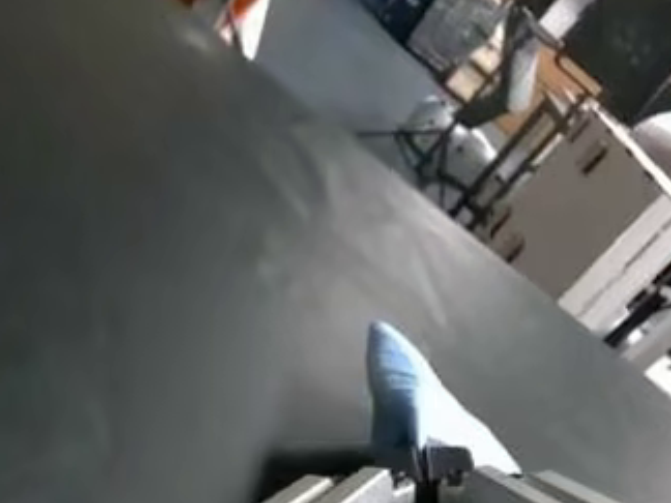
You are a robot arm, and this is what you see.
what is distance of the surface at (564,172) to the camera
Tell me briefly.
I'd estimate 171.6 cm.
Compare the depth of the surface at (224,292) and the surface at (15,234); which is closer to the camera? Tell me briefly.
Should be the surface at (15,234).
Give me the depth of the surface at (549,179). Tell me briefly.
Around 178.8 cm.
